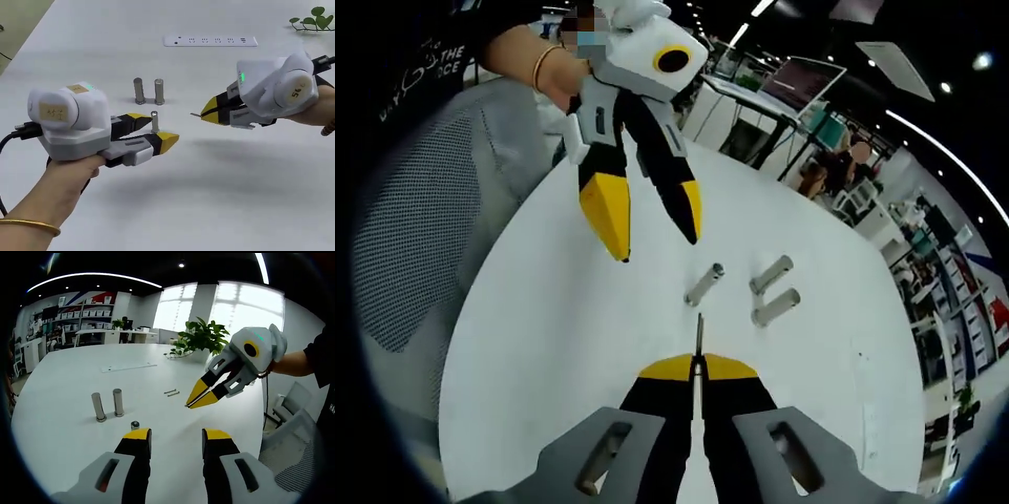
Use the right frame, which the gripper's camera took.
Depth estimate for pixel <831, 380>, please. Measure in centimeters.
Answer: ~24.4 centimeters
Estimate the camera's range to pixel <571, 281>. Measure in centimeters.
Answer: ~20.0 centimeters
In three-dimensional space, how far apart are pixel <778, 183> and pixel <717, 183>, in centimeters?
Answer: ~26.2 centimeters
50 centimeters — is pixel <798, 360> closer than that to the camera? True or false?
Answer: True
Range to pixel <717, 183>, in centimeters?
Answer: ~42.7 centimeters
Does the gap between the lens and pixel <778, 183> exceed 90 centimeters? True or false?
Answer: False
